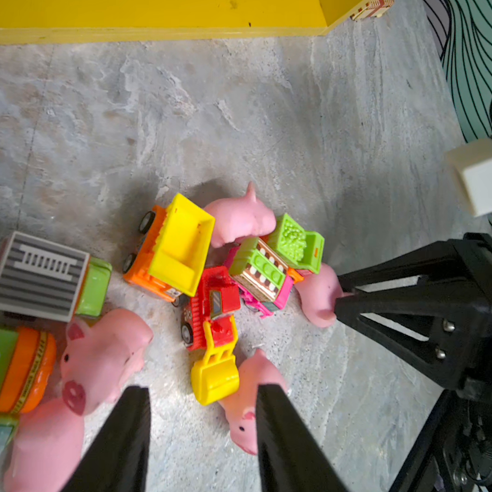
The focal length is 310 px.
Query: After a forward step of 0.1m, would the gripper's fingertips sit short of the yellow dump truck at (172, 248)? (Y/N)
Result: N
Query: Which sideways move, left or right, gets the gripper away from the yellow dump truck at (172, 248)?
Result: right
Query: In camera terms, the target is the yellow dump truck at (172, 248): what left/right, up/down and forward/back move should the pig at (244, 401) make to get there?
Result: 0.04m left / 0.08m up / 0.02m back
